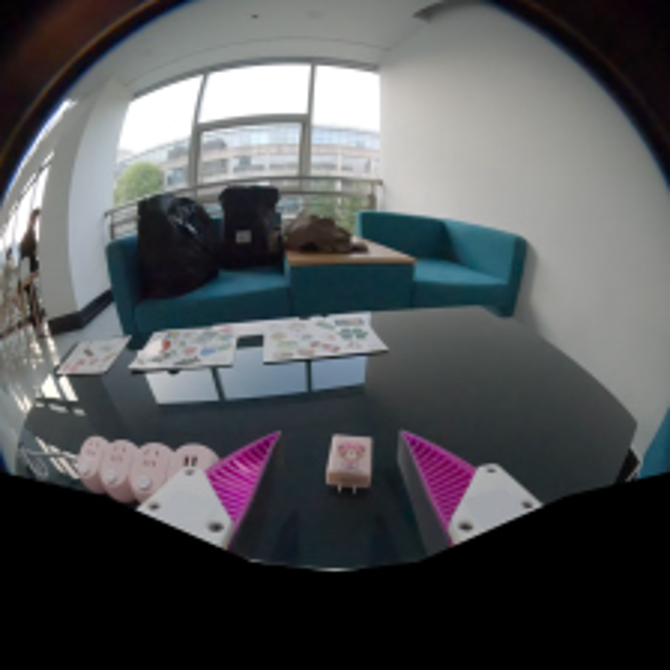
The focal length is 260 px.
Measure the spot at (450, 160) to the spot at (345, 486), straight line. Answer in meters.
The distance is about 1.992 m.

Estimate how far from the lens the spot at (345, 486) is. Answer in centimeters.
About 21.1 cm from the camera.

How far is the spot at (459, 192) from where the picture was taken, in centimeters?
Close to 143.6 cm.

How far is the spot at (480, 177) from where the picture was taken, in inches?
The depth is 47.2 in.

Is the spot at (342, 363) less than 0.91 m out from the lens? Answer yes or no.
yes

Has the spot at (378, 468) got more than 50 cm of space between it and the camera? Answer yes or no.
no

